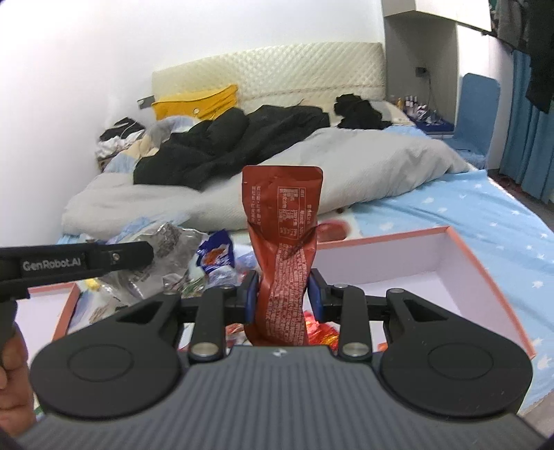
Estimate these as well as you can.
Q1. The point at column 181, row 128 and the point at column 473, row 192: which one is nearer to the camera?
A1. The point at column 473, row 192.

Q2. If I'm looking through this camera, how far away is the point at column 107, row 344?
A2. 0.049 m.

Q3. Which has the larger depth value, the point at column 166, row 191 or the point at column 249, row 264?
A3. The point at column 166, row 191.

Q4. What depth would a depth sensor at the camera report for the point at column 167, row 37?
A4. 1.511 m.

Q5. In this picture, how far from the camera is the point at column 105, row 315?
A5. 0.451 m.

